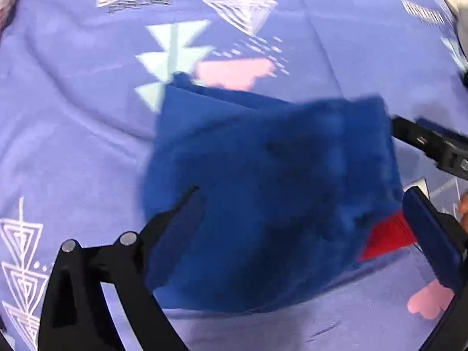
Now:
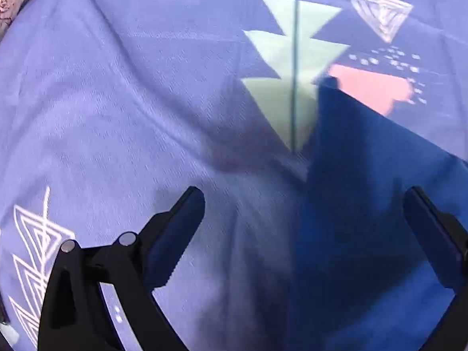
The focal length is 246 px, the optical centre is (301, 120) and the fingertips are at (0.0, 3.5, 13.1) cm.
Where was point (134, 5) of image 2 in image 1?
[64, 55]
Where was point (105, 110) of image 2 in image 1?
[56, 132]
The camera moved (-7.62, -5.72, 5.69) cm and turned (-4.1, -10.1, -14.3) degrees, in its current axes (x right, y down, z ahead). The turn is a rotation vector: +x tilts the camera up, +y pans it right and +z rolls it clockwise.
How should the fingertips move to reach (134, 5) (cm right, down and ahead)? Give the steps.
Match in image 1: (64, 55)
Lens distortion: too large to triangulate
Depth by eye: about 18.6 cm
Right of the camera: about -17.0 cm
Down from the camera: about -11.6 cm
Offset = (right, down, depth) - fingertips = (-17.0, -11.6, 18.6) - (0.0, 3.5, 13.1) = (-17.0, -15.1, 5.5) cm
Between the fingers? no
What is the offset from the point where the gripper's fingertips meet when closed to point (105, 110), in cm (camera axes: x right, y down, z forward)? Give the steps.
Match in image 1: (56, 132)
Lens distortion: too large to triangulate
Depth by eye: about 14.8 cm
Right of the camera: about -15.5 cm
Down from the camera: about -0.8 cm
Offset = (right, down, depth) - fingertips = (-15.5, -0.8, 14.8) - (0.0, 3.5, 13.1) = (-15.5, -4.3, 1.7) cm
Between the fingers? no
